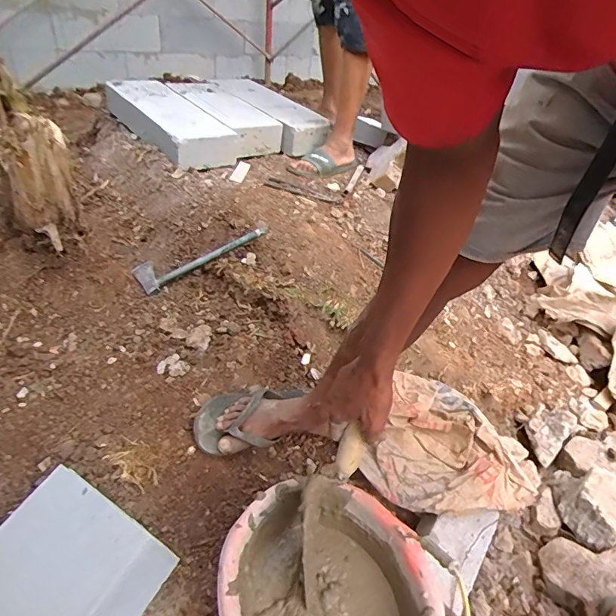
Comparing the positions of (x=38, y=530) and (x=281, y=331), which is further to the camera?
(x=281, y=331)

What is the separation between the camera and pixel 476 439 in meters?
0.857

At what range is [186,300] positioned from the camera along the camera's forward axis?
3.303ft

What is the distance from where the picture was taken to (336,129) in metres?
1.449

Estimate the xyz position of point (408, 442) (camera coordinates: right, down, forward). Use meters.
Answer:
(0.199, 0.266, 0.865)

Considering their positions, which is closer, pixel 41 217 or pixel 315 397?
pixel 315 397

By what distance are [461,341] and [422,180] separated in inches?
29.95

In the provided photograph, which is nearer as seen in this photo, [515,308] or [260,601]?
[260,601]

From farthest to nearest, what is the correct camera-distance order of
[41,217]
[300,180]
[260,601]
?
[300,180]
[41,217]
[260,601]

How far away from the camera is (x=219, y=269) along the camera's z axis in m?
1.020

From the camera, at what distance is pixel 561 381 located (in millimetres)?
1115

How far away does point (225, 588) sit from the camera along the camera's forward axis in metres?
0.532

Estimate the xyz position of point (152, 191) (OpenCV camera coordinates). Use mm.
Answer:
(-412, -308, 1159)

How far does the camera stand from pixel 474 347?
1121 mm

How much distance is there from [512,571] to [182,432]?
2.119 ft

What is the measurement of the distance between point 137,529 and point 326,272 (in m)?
0.716

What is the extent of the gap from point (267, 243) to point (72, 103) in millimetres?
1325

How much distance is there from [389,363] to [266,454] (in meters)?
0.414

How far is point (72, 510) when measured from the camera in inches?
22.08

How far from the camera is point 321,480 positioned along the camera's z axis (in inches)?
23.39

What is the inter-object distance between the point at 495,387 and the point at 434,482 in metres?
0.310

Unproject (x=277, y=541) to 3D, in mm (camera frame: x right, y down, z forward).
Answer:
(-46, 350, 657)

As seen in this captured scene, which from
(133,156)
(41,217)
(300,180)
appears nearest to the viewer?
(41,217)
